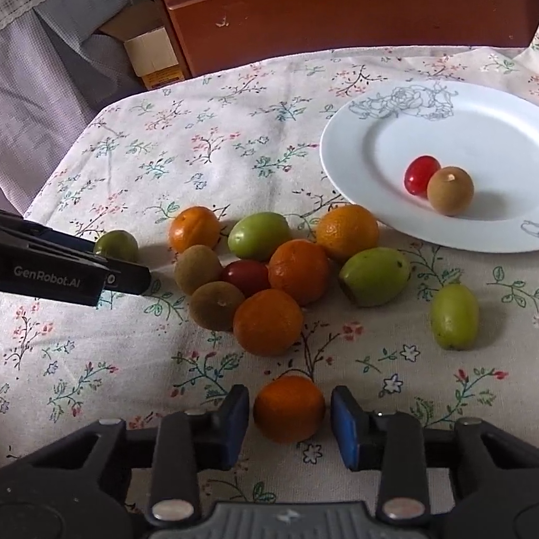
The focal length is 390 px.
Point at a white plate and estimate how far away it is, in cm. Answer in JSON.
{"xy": [537, 177], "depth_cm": 21.8}
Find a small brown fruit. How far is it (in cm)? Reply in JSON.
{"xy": [215, 303], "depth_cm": 19.1}
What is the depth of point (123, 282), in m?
0.208
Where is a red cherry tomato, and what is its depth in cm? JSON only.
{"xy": [420, 170], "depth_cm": 21.8}
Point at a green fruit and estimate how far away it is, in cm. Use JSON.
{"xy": [373, 275], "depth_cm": 18.2}
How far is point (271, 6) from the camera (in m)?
0.327
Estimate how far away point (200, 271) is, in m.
0.205
